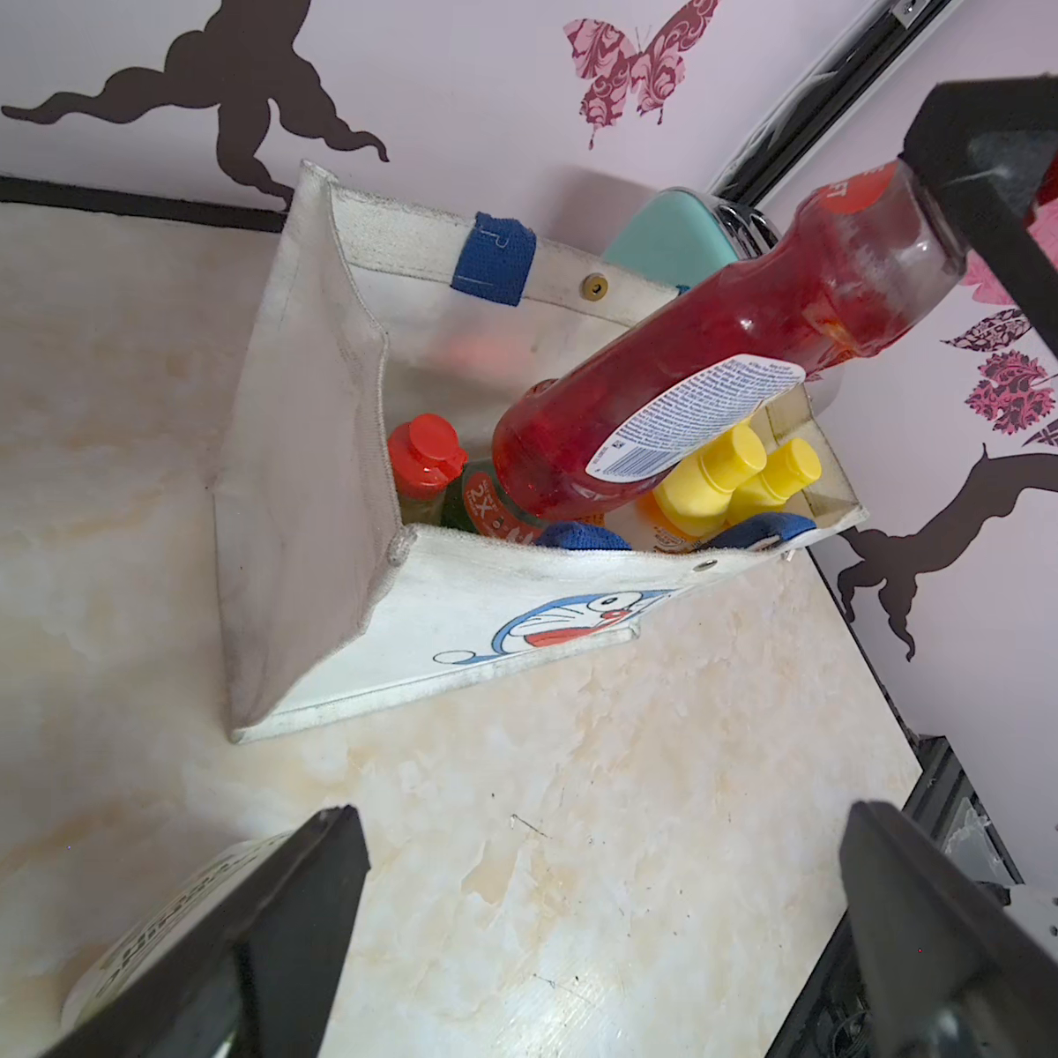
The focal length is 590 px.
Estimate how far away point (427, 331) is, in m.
0.286
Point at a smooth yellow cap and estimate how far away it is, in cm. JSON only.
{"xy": [789, 475], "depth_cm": 35.1}
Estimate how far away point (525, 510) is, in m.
0.256
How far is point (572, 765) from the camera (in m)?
0.446
